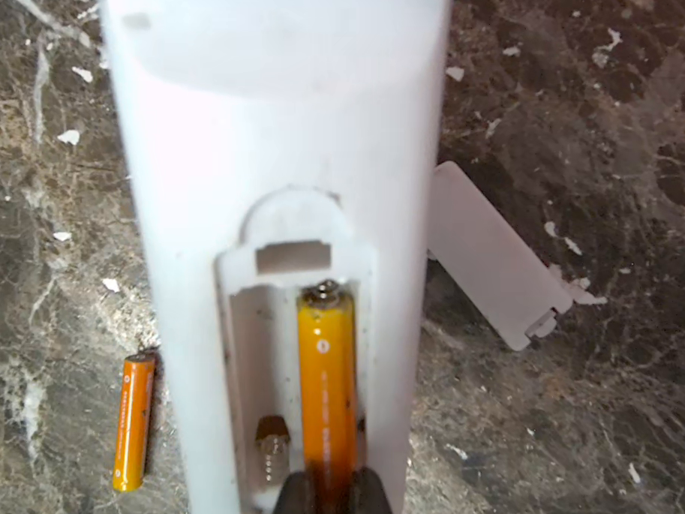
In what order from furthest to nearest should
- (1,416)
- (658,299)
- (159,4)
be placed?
(1,416) > (658,299) > (159,4)

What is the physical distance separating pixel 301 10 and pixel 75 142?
0.157 metres

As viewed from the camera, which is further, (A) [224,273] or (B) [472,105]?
(B) [472,105]

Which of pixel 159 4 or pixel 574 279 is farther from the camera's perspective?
pixel 574 279

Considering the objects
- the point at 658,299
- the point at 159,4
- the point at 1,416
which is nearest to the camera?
the point at 159,4

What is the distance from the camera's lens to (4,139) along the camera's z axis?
188 millimetres

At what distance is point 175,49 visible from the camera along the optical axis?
63 mm

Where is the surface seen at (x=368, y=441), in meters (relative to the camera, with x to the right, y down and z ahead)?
(0.004, 0.031, 0.097)

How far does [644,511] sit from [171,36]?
0.652ft

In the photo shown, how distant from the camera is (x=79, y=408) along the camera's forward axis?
0.631 feet

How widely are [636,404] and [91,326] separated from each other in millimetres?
194

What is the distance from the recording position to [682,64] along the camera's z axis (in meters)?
0.169

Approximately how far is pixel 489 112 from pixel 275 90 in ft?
0.413

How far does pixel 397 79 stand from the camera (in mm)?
69

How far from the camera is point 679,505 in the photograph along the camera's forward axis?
178 millimetres

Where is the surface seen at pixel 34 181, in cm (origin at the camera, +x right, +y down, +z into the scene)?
(-11.9, -2.8, 18.8)

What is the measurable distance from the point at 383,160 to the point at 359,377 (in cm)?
3.8

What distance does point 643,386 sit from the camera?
6.95 inches

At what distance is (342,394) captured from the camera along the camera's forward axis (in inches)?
3.50

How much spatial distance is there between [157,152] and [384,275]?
0.039 metres

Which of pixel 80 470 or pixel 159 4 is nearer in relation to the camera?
pixel 159 4

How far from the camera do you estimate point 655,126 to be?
171mm

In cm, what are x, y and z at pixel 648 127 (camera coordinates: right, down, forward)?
(10.3, -4.1, 17.1)
